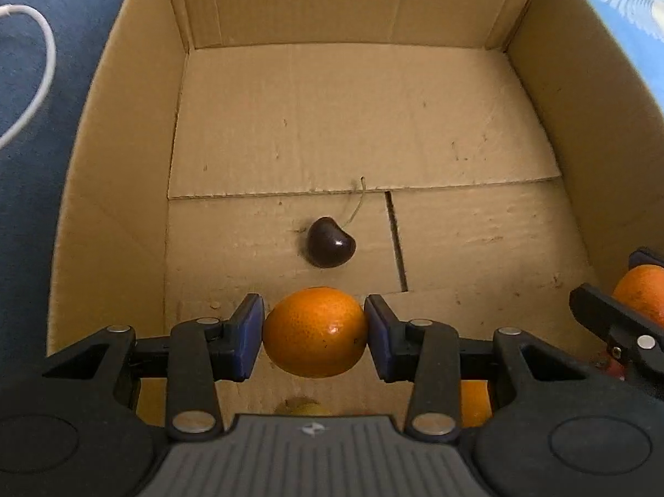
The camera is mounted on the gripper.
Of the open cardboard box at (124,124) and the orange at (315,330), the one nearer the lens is the orange.
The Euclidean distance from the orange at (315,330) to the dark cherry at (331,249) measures nine centimetres.
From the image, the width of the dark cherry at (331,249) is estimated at three centimetres.
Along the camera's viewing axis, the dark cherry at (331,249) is twenty-one centimetres out.
